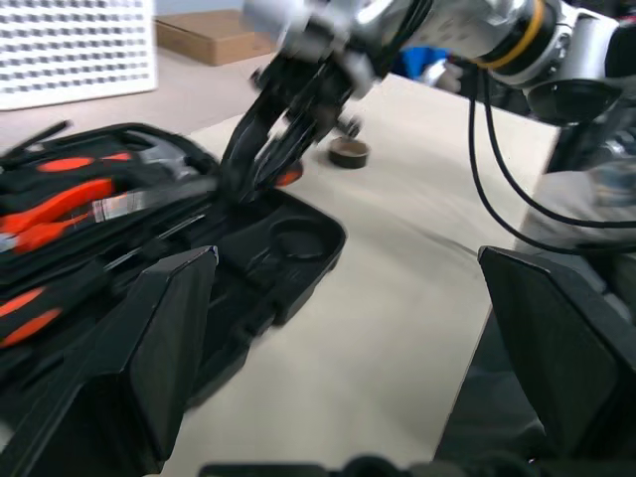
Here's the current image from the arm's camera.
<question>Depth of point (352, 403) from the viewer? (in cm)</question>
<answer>~22.6 cm.</answer>
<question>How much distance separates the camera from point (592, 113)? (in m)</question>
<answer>~0.308 m.</answer>
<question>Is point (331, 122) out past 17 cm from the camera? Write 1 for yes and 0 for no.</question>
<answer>1</answer>
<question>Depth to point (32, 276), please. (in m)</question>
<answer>~0.232 m.</answer>
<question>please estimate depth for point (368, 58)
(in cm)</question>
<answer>~25.5 cm.</answer>
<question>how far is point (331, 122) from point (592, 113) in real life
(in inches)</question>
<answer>~8.3 in.</answer>
